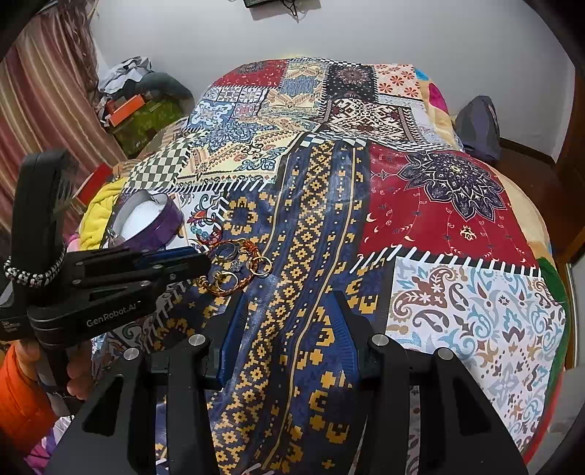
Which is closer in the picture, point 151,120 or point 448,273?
point 448,273

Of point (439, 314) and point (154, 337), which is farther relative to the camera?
point (154, 337)

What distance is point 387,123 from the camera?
41.1cm

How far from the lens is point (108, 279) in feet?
0.356

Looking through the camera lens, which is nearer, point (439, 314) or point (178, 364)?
point (178, 364)

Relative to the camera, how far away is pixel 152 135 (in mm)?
1079

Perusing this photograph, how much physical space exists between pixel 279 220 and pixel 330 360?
0.469 ft

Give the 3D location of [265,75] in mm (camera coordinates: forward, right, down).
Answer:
(566, -62, -520)

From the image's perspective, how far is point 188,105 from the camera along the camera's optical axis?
1.453 meters

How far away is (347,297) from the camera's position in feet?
0.427

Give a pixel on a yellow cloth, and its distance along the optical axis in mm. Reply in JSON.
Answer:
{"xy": [98, 216], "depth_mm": 447}

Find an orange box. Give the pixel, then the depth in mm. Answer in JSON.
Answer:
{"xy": [128, 106], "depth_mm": 1041}

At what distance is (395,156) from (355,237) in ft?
0.334

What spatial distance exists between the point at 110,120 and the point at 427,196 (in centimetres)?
177.4

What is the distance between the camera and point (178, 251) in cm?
18.1

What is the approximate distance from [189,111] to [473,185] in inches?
76.73

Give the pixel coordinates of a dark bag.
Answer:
(479, 124)

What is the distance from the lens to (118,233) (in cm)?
23.1

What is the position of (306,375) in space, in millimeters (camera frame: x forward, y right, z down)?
(107, 12, 73)

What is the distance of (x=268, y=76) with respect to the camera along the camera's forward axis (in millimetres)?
565
